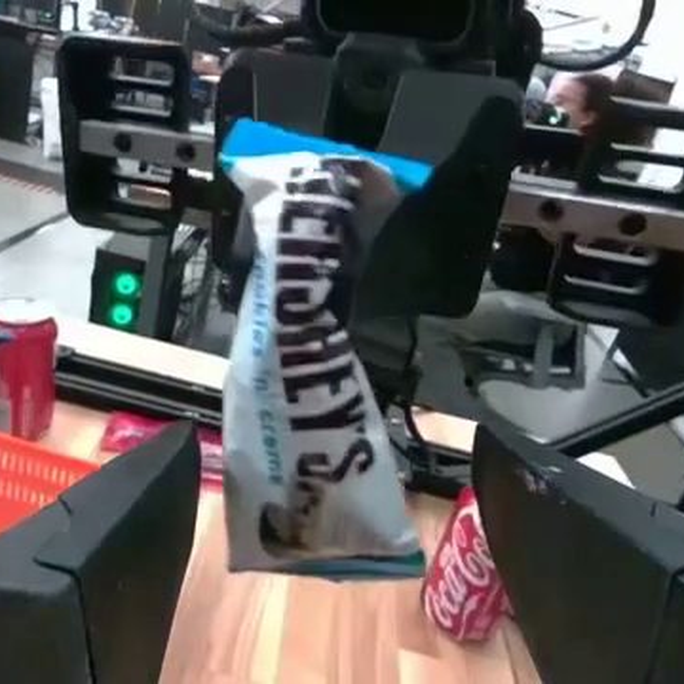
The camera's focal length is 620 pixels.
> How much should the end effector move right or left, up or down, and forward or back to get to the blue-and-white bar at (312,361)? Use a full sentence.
Measured from the fingertips in the gripper frame, the blue-and-white bar at (312,361) lies 0.6 cm left, 2.0 cm up and 0.7 cm back.
